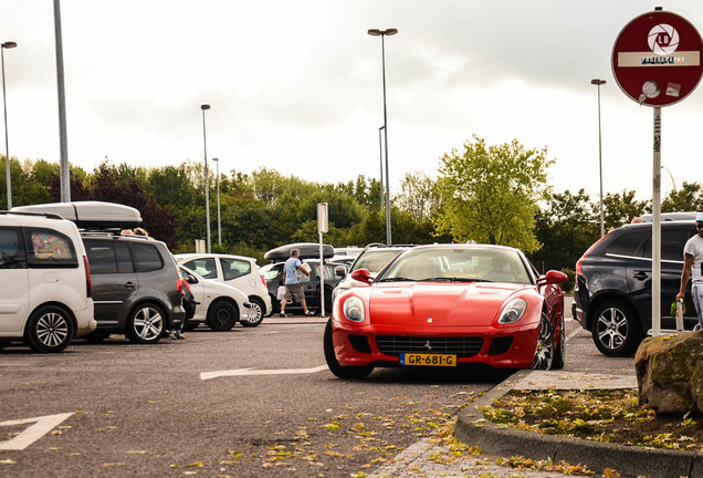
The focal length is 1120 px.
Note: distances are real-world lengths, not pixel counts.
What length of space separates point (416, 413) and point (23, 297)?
7.65m

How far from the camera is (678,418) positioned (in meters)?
6.47

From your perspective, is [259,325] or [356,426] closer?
[356,426]

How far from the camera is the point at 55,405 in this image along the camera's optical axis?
8.41 metres

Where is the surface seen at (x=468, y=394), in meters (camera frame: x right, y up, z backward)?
(0.97, -1.29, -9.27)

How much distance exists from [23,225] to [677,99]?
30.7 ft

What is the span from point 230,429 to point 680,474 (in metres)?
2.99

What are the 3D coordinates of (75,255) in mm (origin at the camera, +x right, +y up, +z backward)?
(-3615, -210, -14664)

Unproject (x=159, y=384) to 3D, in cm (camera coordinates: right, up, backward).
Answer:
(-171, -130, -997)

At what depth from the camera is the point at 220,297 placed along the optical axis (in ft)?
71.9

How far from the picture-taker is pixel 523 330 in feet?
32.9

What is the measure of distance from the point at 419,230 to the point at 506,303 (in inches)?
2745

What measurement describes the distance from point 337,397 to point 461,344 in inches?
54.7

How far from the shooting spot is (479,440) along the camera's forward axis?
6.57 metres

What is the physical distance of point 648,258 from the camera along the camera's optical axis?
45.4 feet

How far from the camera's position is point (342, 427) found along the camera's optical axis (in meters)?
7.43

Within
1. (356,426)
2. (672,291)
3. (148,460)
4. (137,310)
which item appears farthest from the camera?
(137,310)

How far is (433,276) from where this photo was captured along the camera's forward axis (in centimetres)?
1129

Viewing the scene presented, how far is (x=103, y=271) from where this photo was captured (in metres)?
16.8

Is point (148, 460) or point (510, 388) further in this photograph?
point (510, 388)

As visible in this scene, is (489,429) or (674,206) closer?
(489,429)

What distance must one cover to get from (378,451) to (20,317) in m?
8.78

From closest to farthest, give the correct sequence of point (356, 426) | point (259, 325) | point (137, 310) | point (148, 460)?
point (148, 460) → point (356, 426) → point (137, 310) → point (259, 325)
